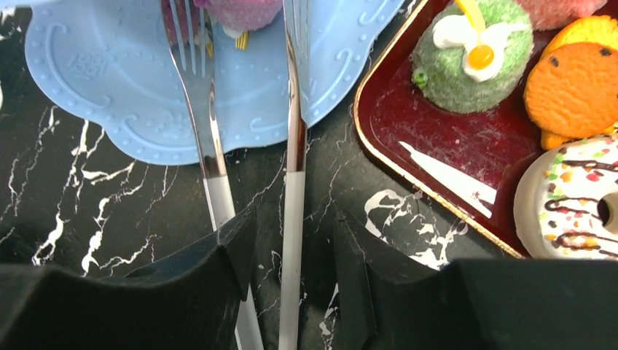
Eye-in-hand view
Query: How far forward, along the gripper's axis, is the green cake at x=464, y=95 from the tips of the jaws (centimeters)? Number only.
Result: 4.8
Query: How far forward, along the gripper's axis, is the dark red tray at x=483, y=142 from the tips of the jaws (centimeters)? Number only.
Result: 4.0
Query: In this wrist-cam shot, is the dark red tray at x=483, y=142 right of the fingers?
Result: yes
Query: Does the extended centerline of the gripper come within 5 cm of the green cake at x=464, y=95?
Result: no
